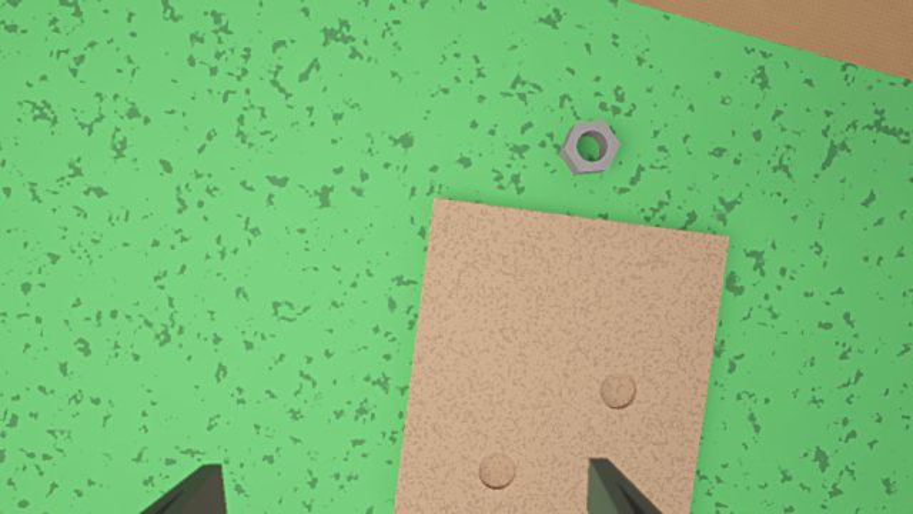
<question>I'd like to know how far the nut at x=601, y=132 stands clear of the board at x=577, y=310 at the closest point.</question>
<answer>29 mm</answer>
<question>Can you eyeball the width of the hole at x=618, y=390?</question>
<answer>25 mm</answer>
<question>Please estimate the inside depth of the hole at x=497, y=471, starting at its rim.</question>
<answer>5 mm</answer>
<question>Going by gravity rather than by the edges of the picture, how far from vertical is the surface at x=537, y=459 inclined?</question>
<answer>90 deg</answer>
